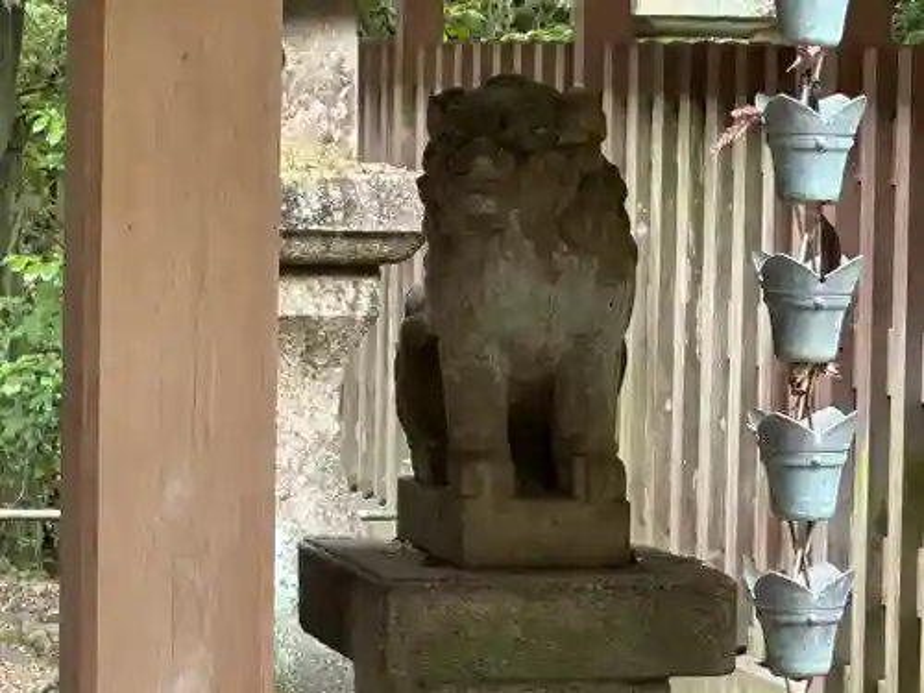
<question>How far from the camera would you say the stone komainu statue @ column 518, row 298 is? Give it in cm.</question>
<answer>412.4 cm or so.</answer>
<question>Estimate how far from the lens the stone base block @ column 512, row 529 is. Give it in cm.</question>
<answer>Roughly 405.9 cm from the viewpoint.</answer>
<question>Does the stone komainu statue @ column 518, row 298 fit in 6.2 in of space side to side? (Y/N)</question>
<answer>N.</answer>
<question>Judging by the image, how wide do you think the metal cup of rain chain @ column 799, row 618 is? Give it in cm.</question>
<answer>I'd estimate 13.0 cm.</answer>
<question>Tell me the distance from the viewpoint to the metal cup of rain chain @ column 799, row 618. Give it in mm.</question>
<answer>Approximately 3384 mm.</answer>
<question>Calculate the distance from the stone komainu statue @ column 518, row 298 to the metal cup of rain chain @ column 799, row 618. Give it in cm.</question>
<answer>About 91.1 cm, straight-line.</answer>
